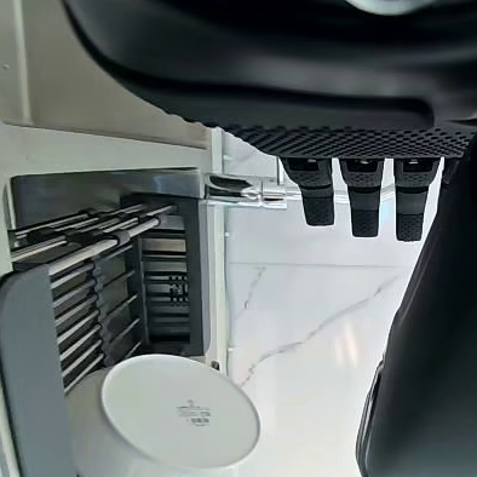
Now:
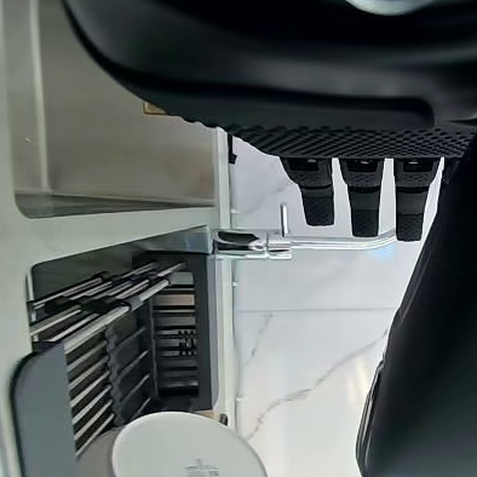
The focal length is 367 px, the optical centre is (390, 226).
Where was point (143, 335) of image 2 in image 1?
[132, 279]
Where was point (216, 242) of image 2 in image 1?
[207, 187]
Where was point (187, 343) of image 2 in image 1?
[178, 289]
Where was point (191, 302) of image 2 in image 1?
[182, 248]
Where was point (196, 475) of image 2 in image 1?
[188, 414]
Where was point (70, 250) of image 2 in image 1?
[53, 168]
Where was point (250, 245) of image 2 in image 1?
[242, 191]
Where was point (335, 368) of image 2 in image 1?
[327, 323]
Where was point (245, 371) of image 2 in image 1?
[236, 322]
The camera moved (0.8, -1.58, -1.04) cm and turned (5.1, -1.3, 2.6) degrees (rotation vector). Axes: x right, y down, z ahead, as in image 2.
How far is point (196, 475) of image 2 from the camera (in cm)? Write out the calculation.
In image 1: (188, 414)
Lens distortion: small
With the camera's turn undone = (188, 414) rotated by (-5.1, 1.3, -2.6) degrees = (198, 464)
Shift in y = 464 - 475 = -11 px
Pixels from centre = 464 - 226 = 238 px
Depth = (focal length * move down - pixels from centre * move ahead) / shift = (367 * (-1.58) - 238 * (-1.04)) / (-11) = (-579.86 - (-247.52)) / (-11) = -332.34 / (-11) = 30.2 cm
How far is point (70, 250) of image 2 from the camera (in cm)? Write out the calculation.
In image 1: (53, 168)
Lens distortion: small
With the camera's turn undone = (53, 168) rotated by (-5.1, 1.3, -2.6) degrees = (69, 217)
Shift in y = 217 - 250 = -33 px
Pixels from centre = 217 - 226 = -9 px
Depth = (focal length * move down - pixels from centre * move ahead) / shift = (367 * (-1.58) - (-9) * (-1.04)) / (-33) = (-579.86 - 9.36) / (-33) = -589.22 / (-33) = 17.9 cm
